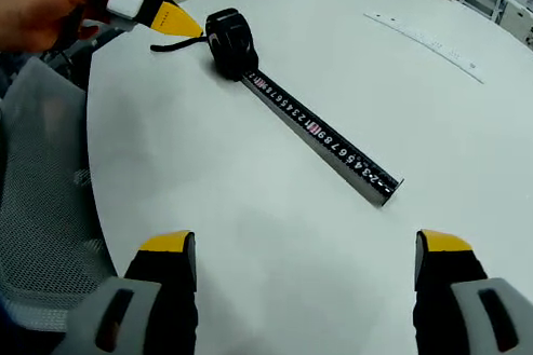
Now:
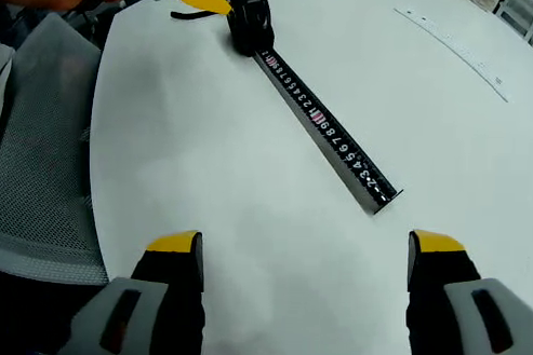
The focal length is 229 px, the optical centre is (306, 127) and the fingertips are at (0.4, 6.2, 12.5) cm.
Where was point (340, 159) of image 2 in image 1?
[342, 162]
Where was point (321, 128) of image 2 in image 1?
[319, 138]
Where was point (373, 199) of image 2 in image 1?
[378, 192]
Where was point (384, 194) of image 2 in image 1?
[387, 186]
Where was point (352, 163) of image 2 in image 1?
[354, 164]
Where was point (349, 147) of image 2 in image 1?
[348, 150]
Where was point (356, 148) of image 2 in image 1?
[354, 150]
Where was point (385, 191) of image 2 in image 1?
[388, 184]
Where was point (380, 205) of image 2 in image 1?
[385, 197]
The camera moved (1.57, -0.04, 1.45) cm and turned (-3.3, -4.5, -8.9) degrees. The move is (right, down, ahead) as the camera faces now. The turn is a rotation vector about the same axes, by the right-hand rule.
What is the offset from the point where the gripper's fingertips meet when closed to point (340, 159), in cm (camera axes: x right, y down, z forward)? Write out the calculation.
Match in image 1: (342, 162)
Lens distortion: small
With the camera's turn undone = (342, 162) rotated by (3.3, 4.5, 8.9) degrees = (355, 156)
Disparity in x = 355 - 340 = 15 px
Pixels from centre = 355 - 306 = 49 px
Depth = (focal length * move right - pixels from centre * move ahead) / disparity = (229 * 1.57 - 49 * 1.45) / 15 = (359.53 - 71.05) / 15 = 288.48 / 15 = 19.2 cm
Right of the camera = (x - centre x) * depth / focal length = (340 - 306) * 19.2 / 229 = 2.9 cm
Down from the camera = (y - centre y) * depth / focal length = (159 - 127) * 19.2 / 229 = 2.7 cm
From the fingertips = (right, down, depth) - fingertips = (2.9, 2.7, 19.2) - (0.4, 6.2, 12.5) = (2.5, -3.5, 6.7) cm
Between the fingers? no
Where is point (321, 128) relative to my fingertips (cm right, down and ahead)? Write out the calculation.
Match in image 1: (319, 138)
Lens distortion: small
With the camera's turn undone = (319, 138) rotated by (3.3, 4.5, 8.9) degrees = (336, 128)
Disparity in x = 336 - 321 = 15 px
Pixels from centre = 336 - 306 = 30 px
Depth = (focal length * move right - pixels from centre * move ahead) / disparity = (229 * 1.57 - 30 * 1.45) / 15 = (359.53 - 43.5) / 15 = 316.03 / 15 = 21.1 cm
Right of the camera = (x - centre x) * depth / focal length = (321 - 306) * 21.1 / 229 = 1.4 cm
Down from the camera = (y - centre y) * depth / focal length = (128 - 127) * 21.1 / 229 = 0.1 cm
From the fingertips = (right, down, depth) - fingertips = (1.4, 0.1, 21.1) - (0.4, 6.2, 12.5) = (1.0, -6.1, 8.6) cm
Between the fingers? no
